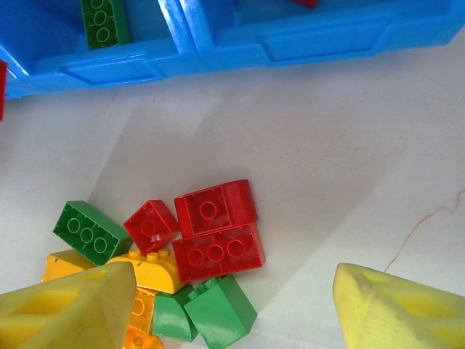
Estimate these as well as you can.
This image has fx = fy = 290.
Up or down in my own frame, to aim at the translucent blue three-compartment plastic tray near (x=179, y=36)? Shift up.
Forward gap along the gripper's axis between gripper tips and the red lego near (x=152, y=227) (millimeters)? 112 mm or so.
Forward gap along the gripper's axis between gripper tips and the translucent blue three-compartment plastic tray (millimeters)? Approximately 127 mm.
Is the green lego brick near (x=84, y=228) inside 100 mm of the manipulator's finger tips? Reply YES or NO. NO
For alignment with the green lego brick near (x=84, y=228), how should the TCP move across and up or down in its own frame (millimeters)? It's 127 mm to the left and 77 mm down.
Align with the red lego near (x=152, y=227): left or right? Left, I think.
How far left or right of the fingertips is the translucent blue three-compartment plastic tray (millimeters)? About 34 mm to the left, I think.
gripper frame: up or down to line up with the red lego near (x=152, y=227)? For pointing at the red lego near (x=152, y=227), the required vertical shift in gripper coordinates is down.
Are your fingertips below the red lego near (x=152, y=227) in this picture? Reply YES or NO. YES.
